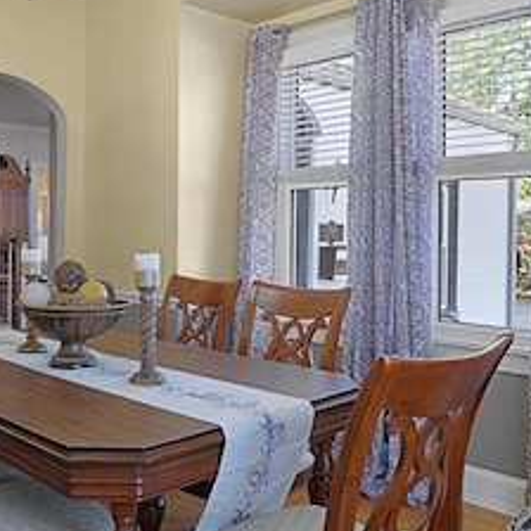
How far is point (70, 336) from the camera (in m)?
2.230
